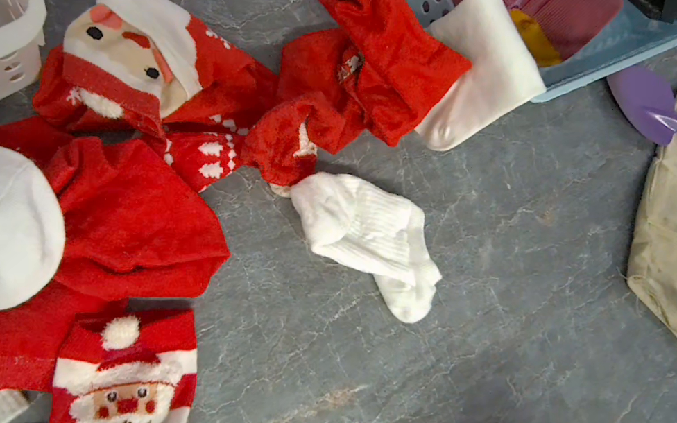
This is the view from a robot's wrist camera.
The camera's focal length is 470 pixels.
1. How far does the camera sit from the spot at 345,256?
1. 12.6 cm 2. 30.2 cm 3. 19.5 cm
2
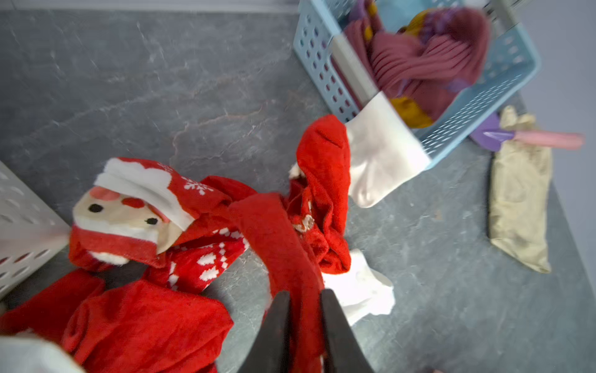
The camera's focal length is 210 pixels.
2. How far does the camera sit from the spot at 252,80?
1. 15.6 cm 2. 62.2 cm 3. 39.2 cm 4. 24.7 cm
4
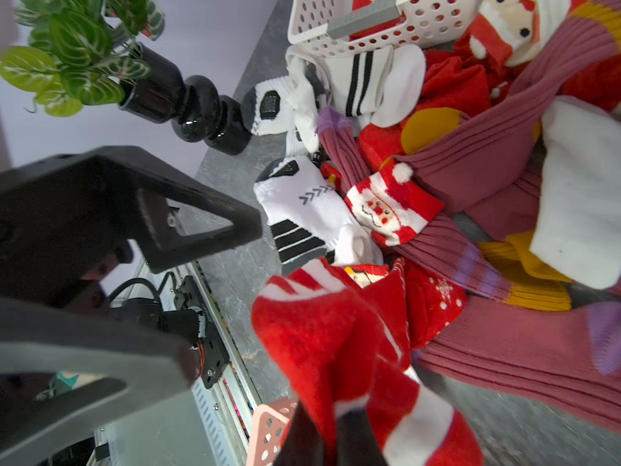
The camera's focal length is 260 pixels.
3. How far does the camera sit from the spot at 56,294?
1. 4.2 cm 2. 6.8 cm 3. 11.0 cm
3
